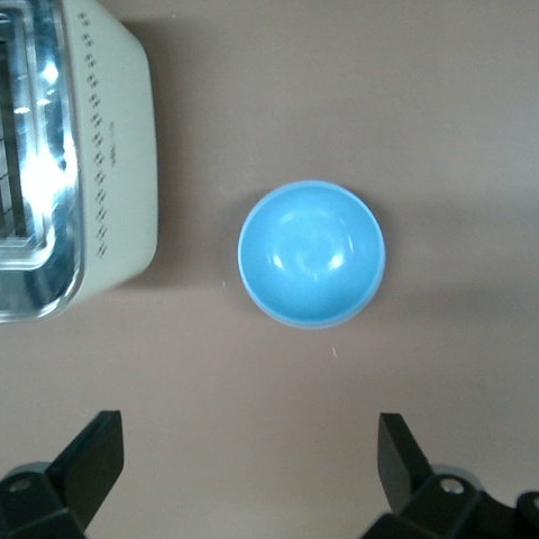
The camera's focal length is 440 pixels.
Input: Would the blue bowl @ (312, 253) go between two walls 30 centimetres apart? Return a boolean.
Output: True
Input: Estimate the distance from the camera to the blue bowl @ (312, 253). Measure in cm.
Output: 43.5 centimetres.
